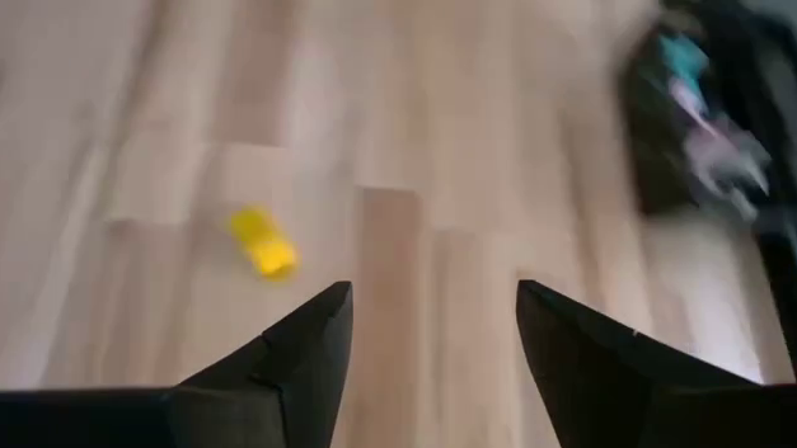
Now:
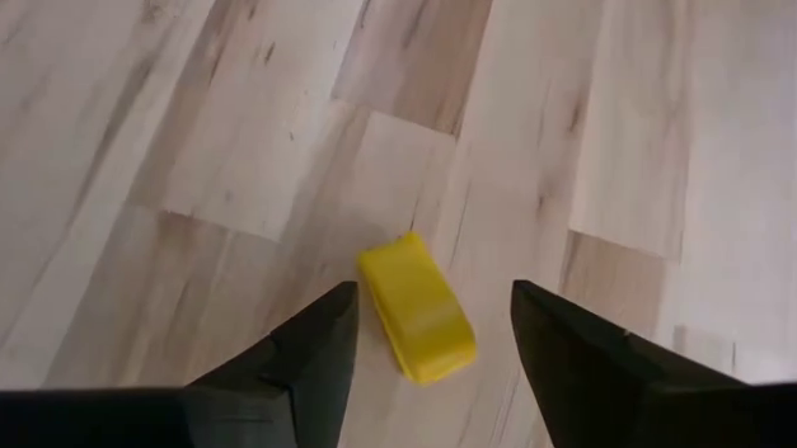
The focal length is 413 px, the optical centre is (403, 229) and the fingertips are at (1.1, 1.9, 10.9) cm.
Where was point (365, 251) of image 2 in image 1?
[228, 217]
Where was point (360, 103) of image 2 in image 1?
[220, 141]
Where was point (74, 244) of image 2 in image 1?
[60, 250]
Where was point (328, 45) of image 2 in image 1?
[193, 111]
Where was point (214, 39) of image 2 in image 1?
[123, 122]
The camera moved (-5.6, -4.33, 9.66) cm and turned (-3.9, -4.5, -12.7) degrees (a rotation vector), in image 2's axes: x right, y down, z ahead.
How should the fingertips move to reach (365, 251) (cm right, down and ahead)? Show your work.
Match in image 1: (228, 217)
Lens distortion: small
With the camera's turn undone = (228, 217) rotated by (3.9, 4.5, 12.7) degrees = (274, 156)
Disparity in y = 156 - 251 = -95 px
Pixels from centre = 156 - 229 = -73 px
Depth = (focal length * move down - pixels from centre * move ahead) / disparity = (413 * (-4.33) - (-73) * 9.66) / (-95) = (-1788.29 - (-705.18)) / (-95) = -1083.11 / (-95) = 11.4 cm
Right of the camera = (x - centre x) * depth / focal length = (365 - 403) * 11.4 / 413 = -1.0 cm
Down from the camera = (y - centre y) * depth / focal length = (251 - 229) * 11.4 / 413 = 0.6 cm
From the fingertips = (right, down, depth) - fingertips = (-1.0, 0.6, 11.4) - (1.1, 1.9, 10.9) = (-2.1, -1.3, 0.5) cm
Between the fingers? maybe
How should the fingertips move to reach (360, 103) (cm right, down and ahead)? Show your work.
Match in image 1: (220, 141)
Lens distortion: small
With the camera's turn undone = (220, 141) rotated by (3.9, 4.5, 12.7) degrees = (280, 80)
Disparity in x = 280 - 360 = -80 px
Pixels from centre = 280 - 403 = -123 px
Depth = (focal length * move right - pixels from centre * move ahead) / disparity = (413 * (-5.6) - (-123) * 9.66) / (-80) = (-2312.8 - (-1188.18)) / (-80) = -1124.62 / (-80) = 14.1 cm
Right of the camera = (x - centre x) * depth / focal length = (360 - 403) * 14.1 / 413 = -1.5 cm
Down from the camera = (y - centre y) * depth / focal length = (103 - 229) * 14.1 / 413 = -4.3 cm
From the fingertips = (right, down, depth) - fingertips = (-1.5, -4.3, 14.1) - (1.1, 1.9, 10.9) = (-2.6, -6.2, 3.2) cm
Between the fingers? no
